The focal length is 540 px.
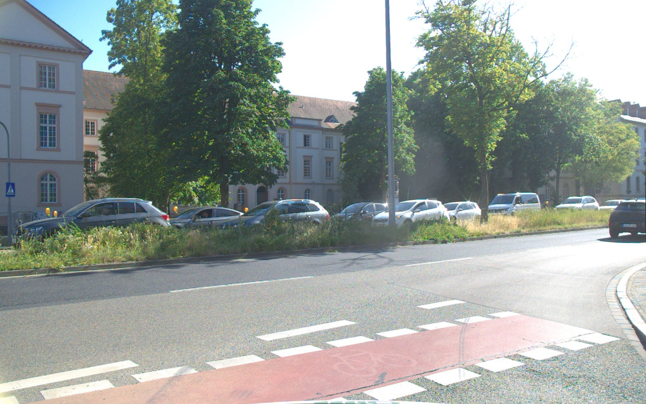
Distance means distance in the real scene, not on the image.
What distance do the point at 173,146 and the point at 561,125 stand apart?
39.7 meters

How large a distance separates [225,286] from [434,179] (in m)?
50.2

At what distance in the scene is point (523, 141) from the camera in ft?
173

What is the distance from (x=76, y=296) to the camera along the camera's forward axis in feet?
28.9

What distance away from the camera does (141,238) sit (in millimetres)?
14063

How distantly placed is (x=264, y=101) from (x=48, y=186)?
16.5 m

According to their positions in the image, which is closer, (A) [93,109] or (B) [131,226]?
(B) [131,226]

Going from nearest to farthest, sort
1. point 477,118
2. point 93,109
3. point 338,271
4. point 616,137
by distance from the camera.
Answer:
1. point 338,271
2. point 477,118
3. point 93,109
4. point 616,137

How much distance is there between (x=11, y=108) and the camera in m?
37.9

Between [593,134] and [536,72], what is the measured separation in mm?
44027

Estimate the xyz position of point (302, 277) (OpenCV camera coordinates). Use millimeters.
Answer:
(-529, 1540, 11073)

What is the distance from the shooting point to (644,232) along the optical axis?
2190 cm

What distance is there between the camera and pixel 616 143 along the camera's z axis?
73.1m

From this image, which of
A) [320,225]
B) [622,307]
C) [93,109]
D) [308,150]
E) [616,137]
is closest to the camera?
[622,307]

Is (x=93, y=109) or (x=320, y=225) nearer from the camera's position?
(x=320, y=225)

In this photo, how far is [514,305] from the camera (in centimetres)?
844

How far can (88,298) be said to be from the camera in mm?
8653

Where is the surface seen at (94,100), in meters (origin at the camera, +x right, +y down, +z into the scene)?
(-28.40, -11.33, 65.83)

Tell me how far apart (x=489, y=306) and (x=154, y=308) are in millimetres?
5023

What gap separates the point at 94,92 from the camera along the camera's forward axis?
67.3 metres

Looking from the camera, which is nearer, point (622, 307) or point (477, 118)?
point (622, 307)

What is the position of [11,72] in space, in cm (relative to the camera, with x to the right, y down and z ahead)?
(-2208, -841, 3790)

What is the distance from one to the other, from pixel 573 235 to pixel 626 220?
2.56 metres
